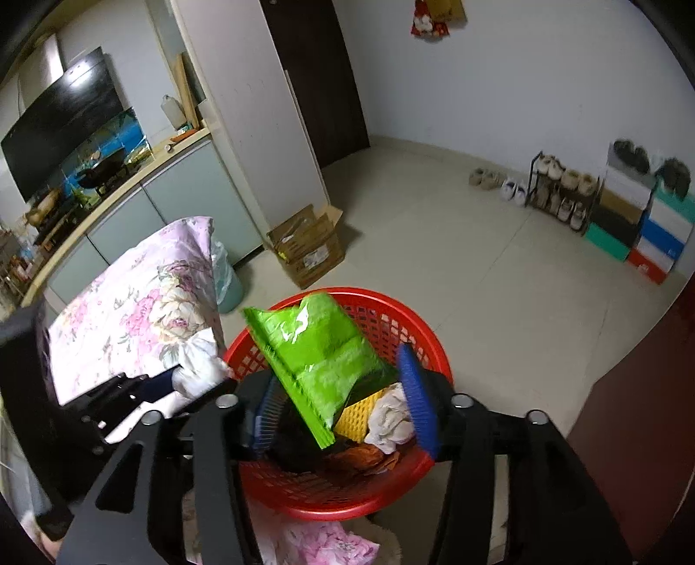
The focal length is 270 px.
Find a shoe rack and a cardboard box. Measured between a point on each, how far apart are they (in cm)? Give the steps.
Shoe rack: pixel (537, 179), depth ~ 110.3 cm
Cardboard box: pixel (307, 246), depth ~ 110.7 cm
Offset across the image ~ 127.7 cm
Depth offset = 110.7 - 110.3 = 0.4 cm
Distance = sqrt(offset across the image**2 + depth offset**2) = sqrt(127.7**2 + 0.4**2) = 127.7 cm
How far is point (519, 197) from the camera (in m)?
1.233
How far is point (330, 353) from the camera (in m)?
0.099
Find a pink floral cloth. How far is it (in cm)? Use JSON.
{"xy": [153, 299], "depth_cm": 30.2}
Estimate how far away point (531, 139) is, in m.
1.122
